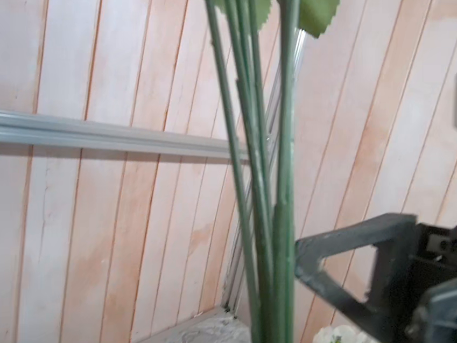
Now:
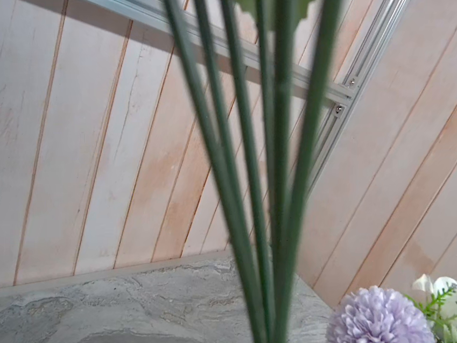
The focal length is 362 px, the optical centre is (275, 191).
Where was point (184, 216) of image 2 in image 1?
[125, 304]
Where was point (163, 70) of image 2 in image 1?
[75, 175]
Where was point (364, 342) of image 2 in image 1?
out of view
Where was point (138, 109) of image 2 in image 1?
[54, 217]
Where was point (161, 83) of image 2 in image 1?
[75, 187]
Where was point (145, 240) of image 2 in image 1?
[86, 340]
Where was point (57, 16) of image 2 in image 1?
out of view
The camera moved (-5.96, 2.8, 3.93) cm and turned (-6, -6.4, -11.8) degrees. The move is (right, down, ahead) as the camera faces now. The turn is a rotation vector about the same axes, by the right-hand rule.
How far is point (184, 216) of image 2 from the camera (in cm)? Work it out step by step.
In image 1: (125, 304)
Lens distortion: small, but non-square pixels can throw off triangulation
Estimated depth ≈ 67.7 cm
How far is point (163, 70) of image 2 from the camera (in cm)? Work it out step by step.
In image 1: (75, 175)
Lens distortion: small, but non-square pixels can throw off triangulation
Estimated depth ≈ 51.1 cm
